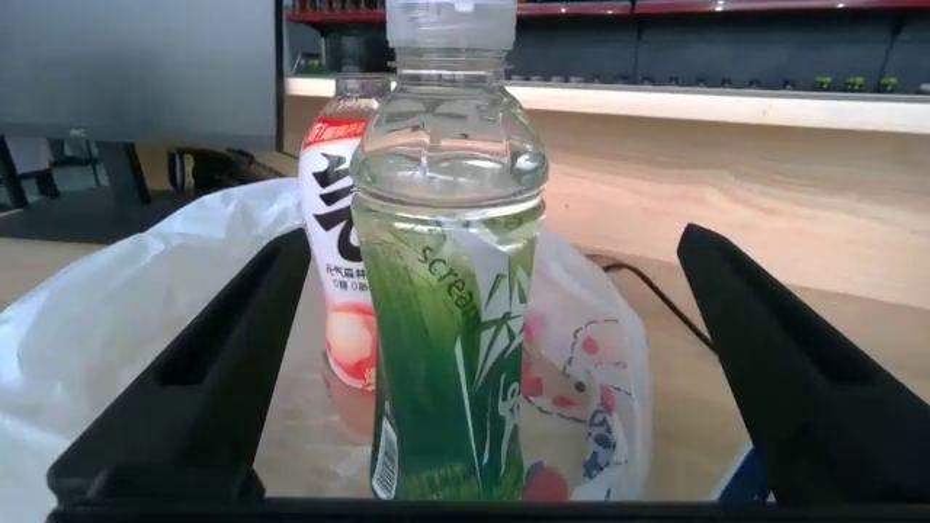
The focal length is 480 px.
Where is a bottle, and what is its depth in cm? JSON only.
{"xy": [334, 135], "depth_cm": 21.1}
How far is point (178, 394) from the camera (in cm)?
7.3
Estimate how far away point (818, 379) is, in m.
0.078
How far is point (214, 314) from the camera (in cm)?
8.9
